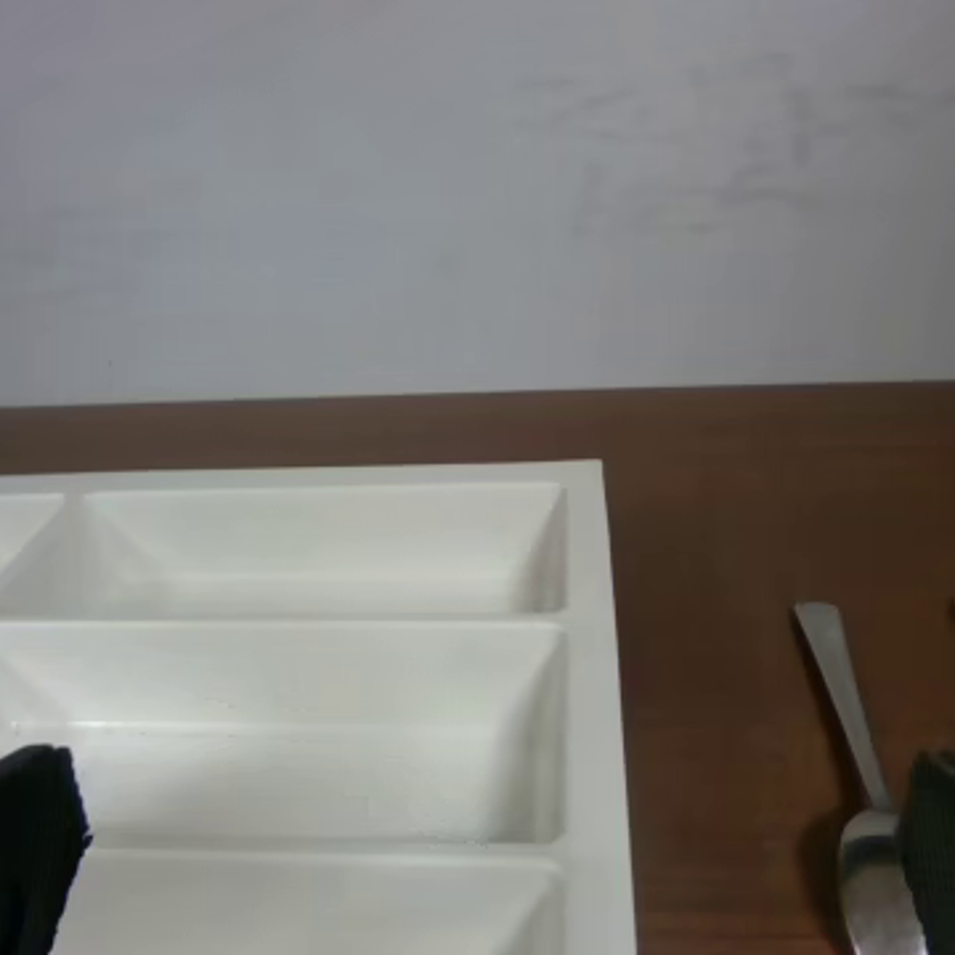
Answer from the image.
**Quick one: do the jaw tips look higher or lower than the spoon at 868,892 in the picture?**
higher

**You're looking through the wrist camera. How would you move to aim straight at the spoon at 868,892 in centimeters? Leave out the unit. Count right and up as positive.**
+11.9, -15.6

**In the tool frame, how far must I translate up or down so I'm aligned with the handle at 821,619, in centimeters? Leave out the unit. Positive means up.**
-14.4

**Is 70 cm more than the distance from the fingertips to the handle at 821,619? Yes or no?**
yes

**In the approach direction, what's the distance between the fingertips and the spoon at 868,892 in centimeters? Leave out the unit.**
11.5

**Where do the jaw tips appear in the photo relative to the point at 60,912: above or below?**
above

